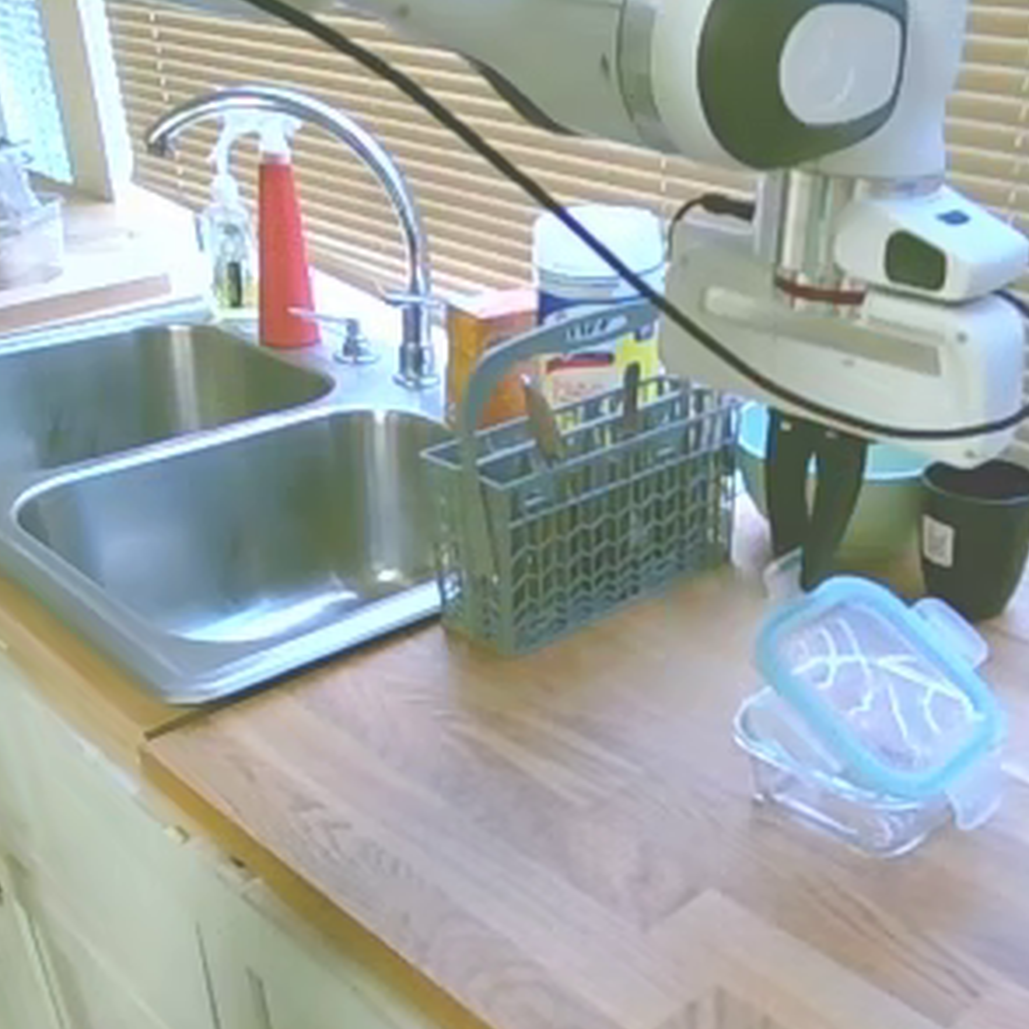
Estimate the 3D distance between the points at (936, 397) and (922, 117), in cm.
12.3
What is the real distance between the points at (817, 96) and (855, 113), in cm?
2.4
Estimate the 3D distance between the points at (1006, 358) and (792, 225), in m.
0.116
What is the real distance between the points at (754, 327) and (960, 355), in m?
0.120
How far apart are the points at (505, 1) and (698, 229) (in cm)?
17.5
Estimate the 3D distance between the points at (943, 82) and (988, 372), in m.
0.128
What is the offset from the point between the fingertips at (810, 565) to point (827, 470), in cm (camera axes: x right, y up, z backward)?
0.4, 4.6, 4.6
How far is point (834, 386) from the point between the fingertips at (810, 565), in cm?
11.3
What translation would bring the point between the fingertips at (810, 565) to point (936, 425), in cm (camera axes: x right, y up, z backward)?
4.8, 5.9, 10.6
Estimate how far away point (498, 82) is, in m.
0.598
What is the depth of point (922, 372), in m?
0.635
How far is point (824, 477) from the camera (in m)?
0.703
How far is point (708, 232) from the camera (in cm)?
69.4
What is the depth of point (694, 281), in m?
0.703
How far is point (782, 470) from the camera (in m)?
0.720
